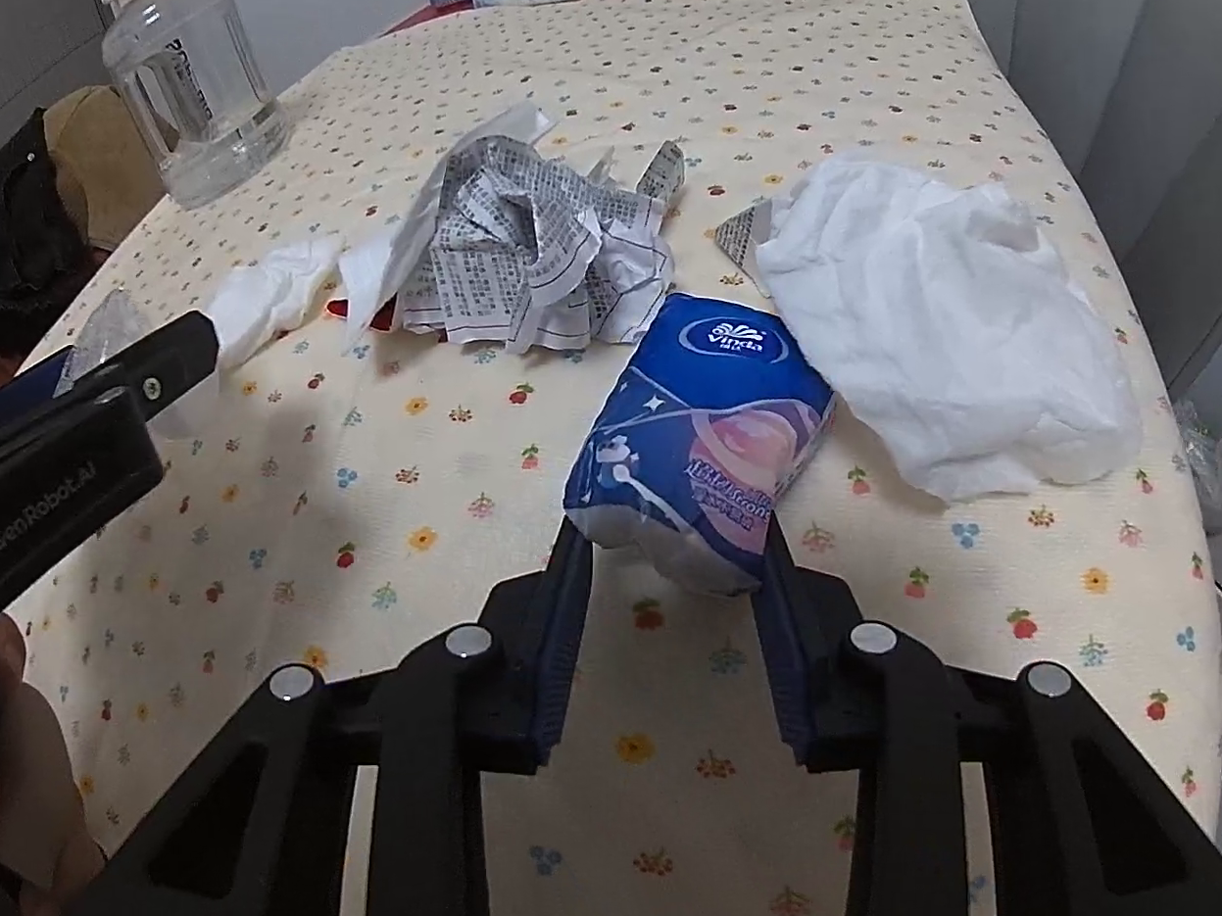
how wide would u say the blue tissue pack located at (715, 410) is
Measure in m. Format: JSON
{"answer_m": 0.042}
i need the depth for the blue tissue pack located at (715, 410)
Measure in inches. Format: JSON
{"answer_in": 4.7}
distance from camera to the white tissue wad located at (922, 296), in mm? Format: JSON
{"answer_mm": 130}
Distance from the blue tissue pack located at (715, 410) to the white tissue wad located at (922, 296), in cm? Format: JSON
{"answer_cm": 5.7}
